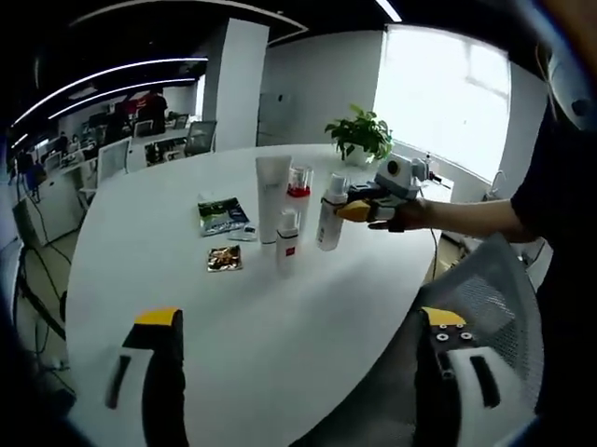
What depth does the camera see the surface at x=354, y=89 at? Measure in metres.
Depth: 2.189 m.

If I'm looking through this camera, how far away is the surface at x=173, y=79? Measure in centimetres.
It's about 367.1 cm away.

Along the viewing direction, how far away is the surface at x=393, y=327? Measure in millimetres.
The depth is 253 mm.

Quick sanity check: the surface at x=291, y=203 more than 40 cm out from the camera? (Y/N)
N

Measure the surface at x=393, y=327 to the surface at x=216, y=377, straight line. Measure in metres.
0.262 m or so.

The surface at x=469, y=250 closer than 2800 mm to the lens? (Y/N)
Y

